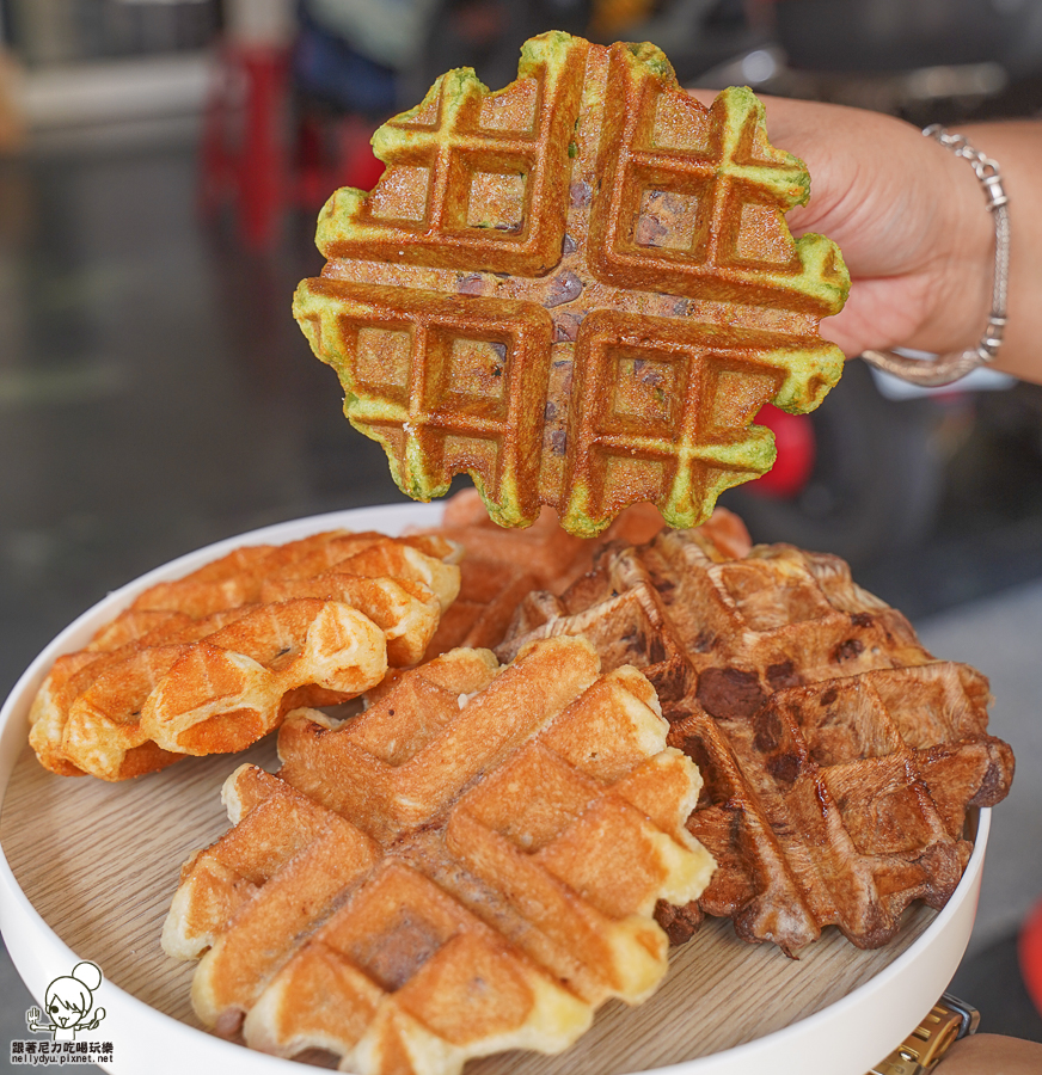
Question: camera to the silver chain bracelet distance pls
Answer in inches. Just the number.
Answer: 16.0

